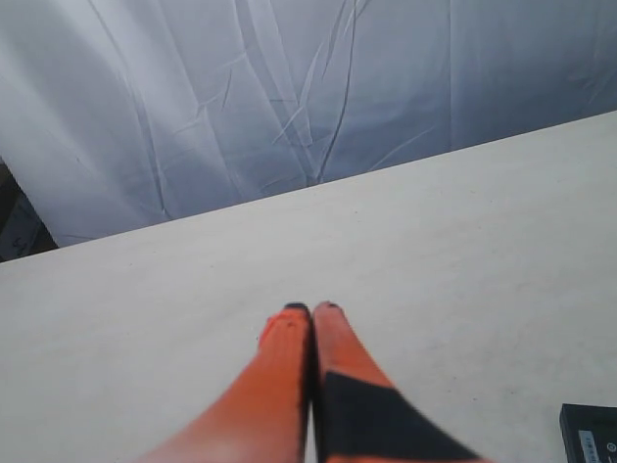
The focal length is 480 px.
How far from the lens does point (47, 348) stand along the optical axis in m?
0.547

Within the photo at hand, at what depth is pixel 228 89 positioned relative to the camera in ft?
2.442

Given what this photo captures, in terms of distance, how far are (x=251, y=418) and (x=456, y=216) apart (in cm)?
57.8

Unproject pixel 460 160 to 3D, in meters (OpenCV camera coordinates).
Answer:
(0.225, -0.106, 0.711)

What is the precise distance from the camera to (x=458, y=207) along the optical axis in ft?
2.060

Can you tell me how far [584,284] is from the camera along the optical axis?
19.75 inches

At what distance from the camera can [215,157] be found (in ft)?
2.643

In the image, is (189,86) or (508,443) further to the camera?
(189,86)

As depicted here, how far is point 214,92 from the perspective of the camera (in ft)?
2.437

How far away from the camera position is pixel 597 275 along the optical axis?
0.508m

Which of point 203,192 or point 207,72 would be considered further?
point 203,192

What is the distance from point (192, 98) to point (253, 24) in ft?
0.474

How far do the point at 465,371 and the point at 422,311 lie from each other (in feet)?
0.253

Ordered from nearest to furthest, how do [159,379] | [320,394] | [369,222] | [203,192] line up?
[320,394], [159,379], [369,222], [203,192]

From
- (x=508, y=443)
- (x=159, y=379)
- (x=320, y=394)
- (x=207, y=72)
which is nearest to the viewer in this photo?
(x=320, y=394)

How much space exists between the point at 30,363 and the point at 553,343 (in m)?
0.534

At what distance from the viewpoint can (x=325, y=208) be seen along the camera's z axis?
2.195 feet

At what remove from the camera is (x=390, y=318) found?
0.504 m

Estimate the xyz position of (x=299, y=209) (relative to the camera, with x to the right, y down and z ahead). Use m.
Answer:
(-0.013, -0.030, 0.677)

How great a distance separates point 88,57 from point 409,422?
2.395ft

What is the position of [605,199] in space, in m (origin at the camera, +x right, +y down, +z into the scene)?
(0.365, -0.040, 0.597)

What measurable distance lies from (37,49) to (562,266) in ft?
2.318

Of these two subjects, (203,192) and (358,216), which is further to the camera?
(203,192)
